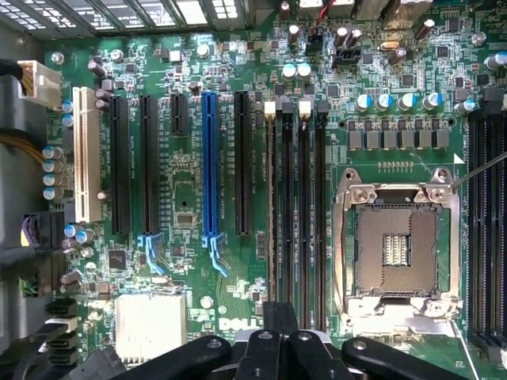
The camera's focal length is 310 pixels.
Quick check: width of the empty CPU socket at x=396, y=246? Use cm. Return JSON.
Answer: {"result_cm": 4.7}
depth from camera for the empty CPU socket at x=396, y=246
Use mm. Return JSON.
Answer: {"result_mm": 196}
